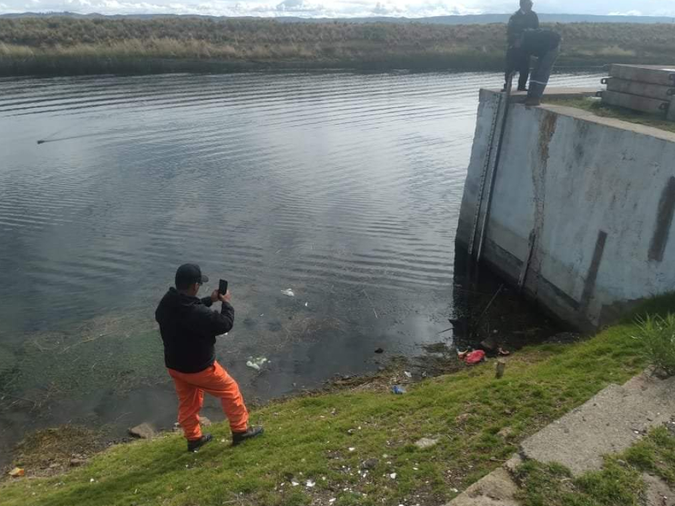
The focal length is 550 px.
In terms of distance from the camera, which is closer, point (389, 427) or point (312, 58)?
point (389, 427)

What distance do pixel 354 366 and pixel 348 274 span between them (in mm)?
3919

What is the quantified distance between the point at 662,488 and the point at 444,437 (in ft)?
6.61

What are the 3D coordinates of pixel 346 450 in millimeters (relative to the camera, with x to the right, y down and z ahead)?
(92, 2127, 5966)

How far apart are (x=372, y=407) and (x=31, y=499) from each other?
4.27 meters

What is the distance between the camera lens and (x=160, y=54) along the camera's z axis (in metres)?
49.6

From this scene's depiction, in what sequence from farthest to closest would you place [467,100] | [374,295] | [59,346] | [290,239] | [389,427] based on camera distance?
[467,100] → [290,239] → [374,295] → [59,346] → [389,427]

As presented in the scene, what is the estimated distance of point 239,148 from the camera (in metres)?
25.0

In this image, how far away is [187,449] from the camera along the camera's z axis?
22.6ft

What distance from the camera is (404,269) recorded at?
14705 millimetres

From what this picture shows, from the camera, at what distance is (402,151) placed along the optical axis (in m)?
25.0

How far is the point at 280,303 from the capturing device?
13.0 meters

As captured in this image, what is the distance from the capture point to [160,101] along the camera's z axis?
112 ft

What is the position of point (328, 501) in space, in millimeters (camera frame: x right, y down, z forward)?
(-88, 2304, 5140)

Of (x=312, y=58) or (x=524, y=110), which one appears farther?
(x=312, y=58)

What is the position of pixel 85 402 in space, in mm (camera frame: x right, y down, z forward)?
(-4485, 2664, 9736)

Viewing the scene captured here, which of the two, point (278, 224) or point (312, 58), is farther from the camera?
point (312, 58)

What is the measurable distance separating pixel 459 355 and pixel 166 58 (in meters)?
46.5

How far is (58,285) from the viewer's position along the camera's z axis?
13643 mm

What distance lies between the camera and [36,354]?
11.0 meters

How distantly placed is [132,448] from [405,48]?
5953cm

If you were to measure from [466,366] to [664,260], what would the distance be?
12.3 ft

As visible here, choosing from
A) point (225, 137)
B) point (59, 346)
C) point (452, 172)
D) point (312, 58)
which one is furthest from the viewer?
point (312, 58)
